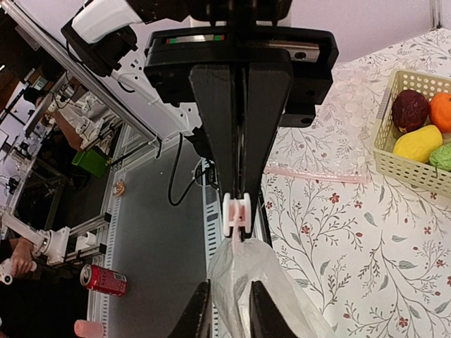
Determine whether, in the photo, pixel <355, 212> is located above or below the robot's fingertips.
above

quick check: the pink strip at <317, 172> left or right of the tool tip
right

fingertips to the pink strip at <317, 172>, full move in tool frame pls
right 176mm, down 110mm, forward 333mm

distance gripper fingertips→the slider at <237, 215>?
~34mm

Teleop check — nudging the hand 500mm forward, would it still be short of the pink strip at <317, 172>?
nope

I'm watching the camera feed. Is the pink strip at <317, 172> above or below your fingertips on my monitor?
above

